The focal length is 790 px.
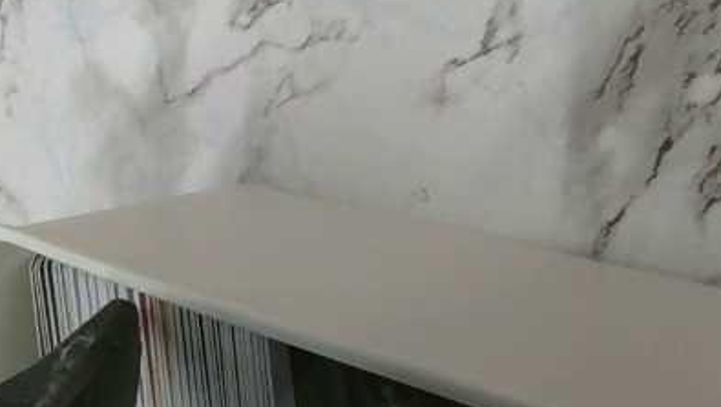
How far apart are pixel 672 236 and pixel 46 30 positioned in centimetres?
18.7

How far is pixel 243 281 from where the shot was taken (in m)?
0.125

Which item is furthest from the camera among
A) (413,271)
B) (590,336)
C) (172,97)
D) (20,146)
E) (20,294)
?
(20,146)

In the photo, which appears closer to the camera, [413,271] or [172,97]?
[413,271]

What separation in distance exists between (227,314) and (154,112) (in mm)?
119

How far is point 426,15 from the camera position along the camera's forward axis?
0.175m

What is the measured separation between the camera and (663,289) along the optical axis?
151 mm

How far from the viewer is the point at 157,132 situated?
8.68 inches

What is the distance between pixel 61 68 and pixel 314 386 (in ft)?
0.502

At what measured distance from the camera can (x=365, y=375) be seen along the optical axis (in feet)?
0.347

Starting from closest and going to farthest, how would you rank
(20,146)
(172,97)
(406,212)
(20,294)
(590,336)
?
(590,336), (20,294), (406,212), (172,97), (20,146)

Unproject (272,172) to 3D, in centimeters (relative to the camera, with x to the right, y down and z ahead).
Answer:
(-2.3, -0.8, 20.2)

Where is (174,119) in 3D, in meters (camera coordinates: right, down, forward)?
(-0.052, -0.023, 0.216)

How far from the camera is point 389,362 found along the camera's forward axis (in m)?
0.103

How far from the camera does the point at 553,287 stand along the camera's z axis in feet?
0.466

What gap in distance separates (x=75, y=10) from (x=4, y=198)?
75 millimetres

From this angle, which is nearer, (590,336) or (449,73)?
(590,336)

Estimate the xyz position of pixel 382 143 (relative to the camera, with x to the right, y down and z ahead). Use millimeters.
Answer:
(4, -14, 185)

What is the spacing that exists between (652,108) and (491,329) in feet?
0.206

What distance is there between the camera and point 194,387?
0.143 m

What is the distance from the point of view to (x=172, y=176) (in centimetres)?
22.0

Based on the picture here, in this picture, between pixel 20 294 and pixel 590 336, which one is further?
pixel 20 294
